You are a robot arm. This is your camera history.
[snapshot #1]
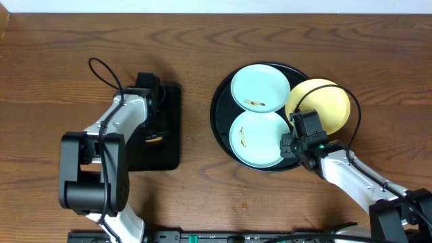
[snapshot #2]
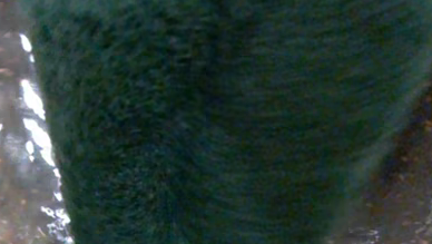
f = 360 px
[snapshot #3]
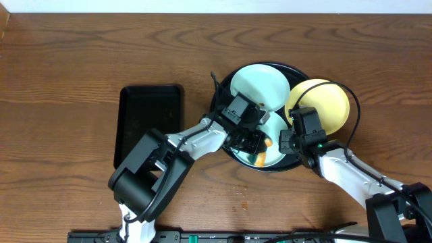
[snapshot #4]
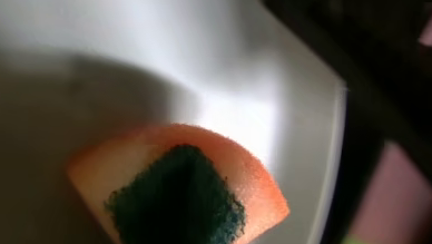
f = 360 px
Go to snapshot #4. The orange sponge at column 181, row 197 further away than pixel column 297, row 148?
No
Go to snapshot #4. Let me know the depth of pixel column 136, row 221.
About 7.4 centimetres
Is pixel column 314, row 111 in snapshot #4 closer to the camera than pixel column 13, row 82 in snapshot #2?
No
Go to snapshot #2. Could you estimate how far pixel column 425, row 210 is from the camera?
About 9.4 centimetres
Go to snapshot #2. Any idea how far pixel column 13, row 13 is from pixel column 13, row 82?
About 1.7 centimetres
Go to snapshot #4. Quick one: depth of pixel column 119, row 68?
About 9.0 centimetres
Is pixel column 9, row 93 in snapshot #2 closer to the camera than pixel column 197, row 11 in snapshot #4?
Yes
